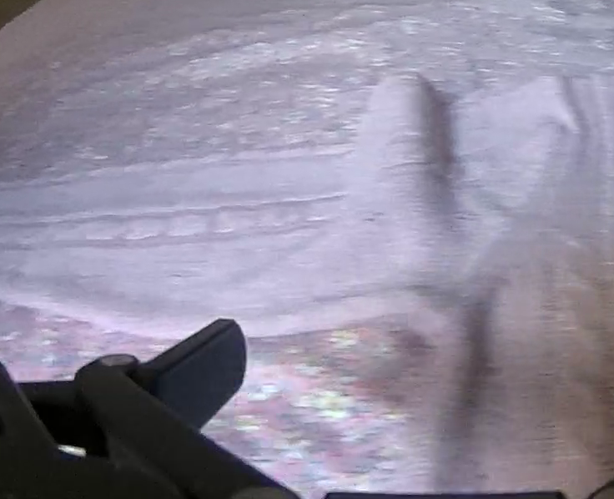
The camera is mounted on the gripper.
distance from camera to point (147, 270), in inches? 12.0
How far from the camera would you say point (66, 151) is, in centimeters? 41.7
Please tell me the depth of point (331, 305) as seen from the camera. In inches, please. 10.3
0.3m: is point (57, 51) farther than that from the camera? Yep
